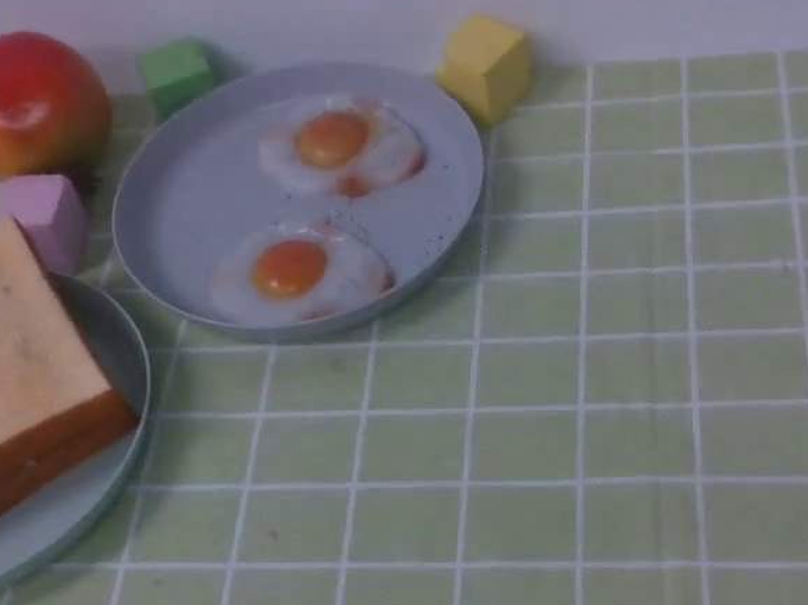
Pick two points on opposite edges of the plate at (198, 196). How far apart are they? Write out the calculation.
True span ~ 18.8 cm
Edge pixels: (117, 251), (485, 153)
Span in the image = sqrt((485 - 117)**2 + (251 - 153)**2) = 381 px
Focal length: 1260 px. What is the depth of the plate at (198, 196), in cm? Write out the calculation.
Distance = focal length * true span / span in the image = 1260 * 18.8 / 381 = 62.2 cm
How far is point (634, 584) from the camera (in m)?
0.486
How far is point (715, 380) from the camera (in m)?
0.535
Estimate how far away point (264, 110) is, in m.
0.677
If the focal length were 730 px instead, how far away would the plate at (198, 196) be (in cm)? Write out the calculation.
Distance = focal length * true span / span in the image = 730 * 18.8 / 381 = 36.0 cm
